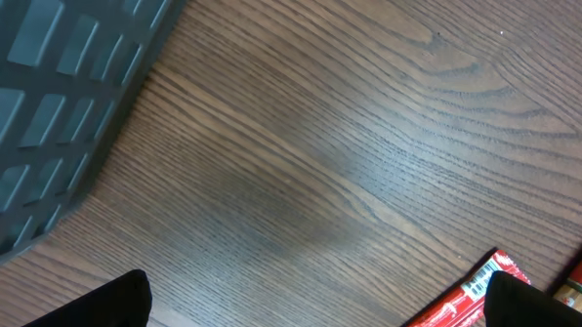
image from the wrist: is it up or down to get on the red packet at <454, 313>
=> Down.
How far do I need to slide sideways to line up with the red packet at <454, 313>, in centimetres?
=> Right 10.9 cm.
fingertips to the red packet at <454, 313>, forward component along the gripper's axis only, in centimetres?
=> 10.1 cm.
